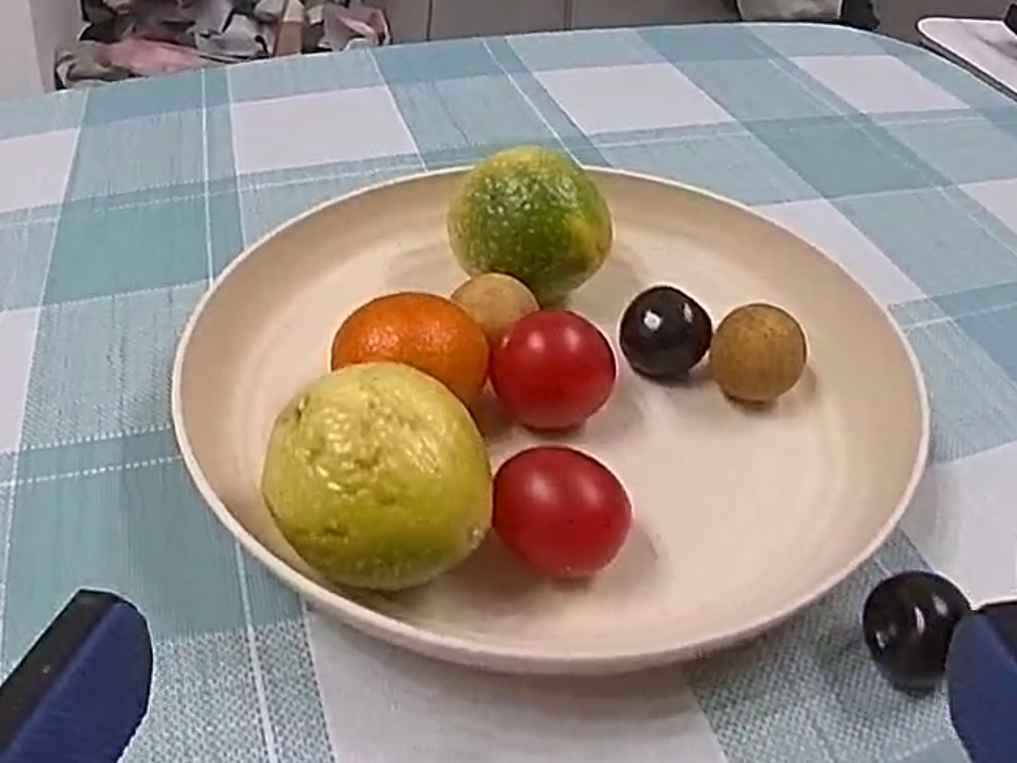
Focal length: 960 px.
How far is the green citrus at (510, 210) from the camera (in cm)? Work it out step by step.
Real size ~ 5.3 cm
Endpoints: (458, 188), (608, 253)
Apparent size = sqrt((608 - 458)**2 + (253 - 188)**2) = 163 px
Depth = focal length * real size / apparent size = 960 * 5.3 / 163 = 31.2 cm
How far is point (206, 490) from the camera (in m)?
0.21
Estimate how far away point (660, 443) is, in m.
0.27
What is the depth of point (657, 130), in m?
0.46
